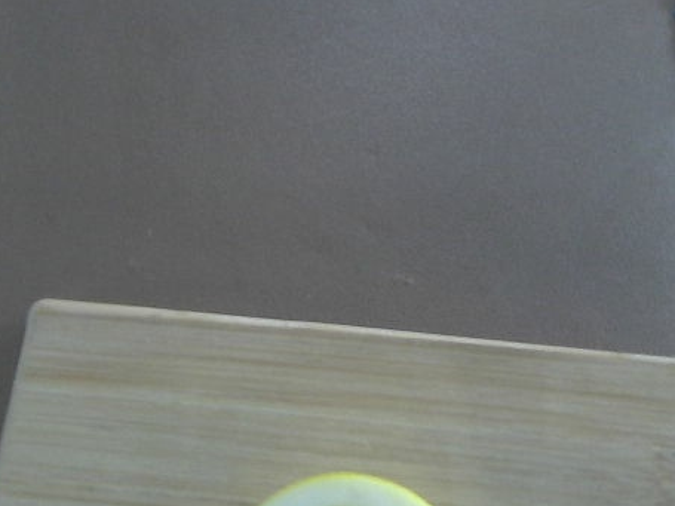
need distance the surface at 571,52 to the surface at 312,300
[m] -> about 0.110m
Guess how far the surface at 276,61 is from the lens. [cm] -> about 20.6cm
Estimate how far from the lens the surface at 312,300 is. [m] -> about 0.188m
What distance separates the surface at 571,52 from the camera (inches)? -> about 8.3in
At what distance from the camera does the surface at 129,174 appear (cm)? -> about 19.5cm
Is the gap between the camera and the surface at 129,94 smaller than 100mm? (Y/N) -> N
